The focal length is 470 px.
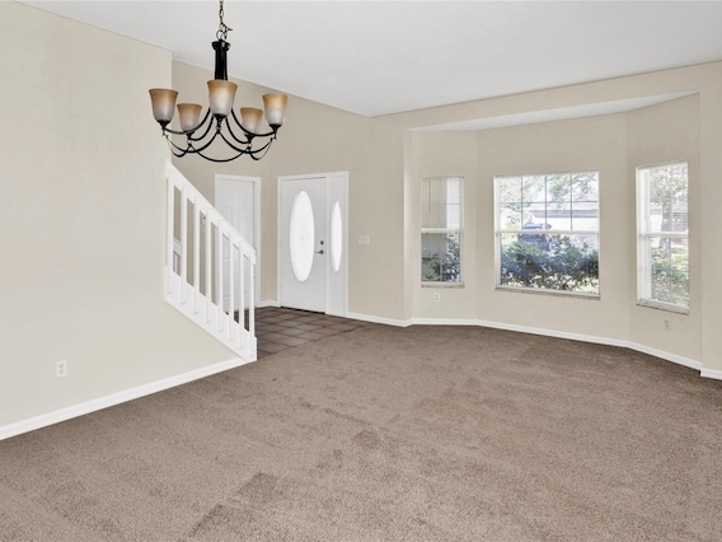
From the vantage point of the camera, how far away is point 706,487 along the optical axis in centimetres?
220

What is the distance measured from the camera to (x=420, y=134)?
5847mm

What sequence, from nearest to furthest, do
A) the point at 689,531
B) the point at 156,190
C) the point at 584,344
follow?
the point at 689,531, the point at 156,190, the point at 584,344

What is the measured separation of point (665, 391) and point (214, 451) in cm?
327

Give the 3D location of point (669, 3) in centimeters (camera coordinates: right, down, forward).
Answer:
(189, -164, 281)

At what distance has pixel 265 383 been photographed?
380 cm

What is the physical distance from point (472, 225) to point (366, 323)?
5.96ft

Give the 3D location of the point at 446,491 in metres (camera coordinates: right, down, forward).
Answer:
(0.41, 1.04, 2.21)

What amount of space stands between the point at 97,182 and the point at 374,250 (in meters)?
3.45

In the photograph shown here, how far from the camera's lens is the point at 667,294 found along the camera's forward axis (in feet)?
14.6

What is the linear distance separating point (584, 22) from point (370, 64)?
1.63m

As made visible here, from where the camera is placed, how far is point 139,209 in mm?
3520

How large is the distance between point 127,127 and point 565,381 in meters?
3.86

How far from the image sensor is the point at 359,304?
20.6ft

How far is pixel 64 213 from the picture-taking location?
3.11m

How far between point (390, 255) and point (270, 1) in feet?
11.6

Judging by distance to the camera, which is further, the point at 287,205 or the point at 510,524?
the point at 287,205

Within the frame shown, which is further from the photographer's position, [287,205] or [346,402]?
[287,205]

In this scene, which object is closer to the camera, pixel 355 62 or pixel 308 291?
pixel 355 62

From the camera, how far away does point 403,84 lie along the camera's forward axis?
14.7ft

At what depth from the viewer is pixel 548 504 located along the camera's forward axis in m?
2.09

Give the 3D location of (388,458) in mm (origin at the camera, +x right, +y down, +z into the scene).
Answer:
(150, 1013, 2541)

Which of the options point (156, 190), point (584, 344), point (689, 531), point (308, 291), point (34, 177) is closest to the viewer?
point (689, 531)
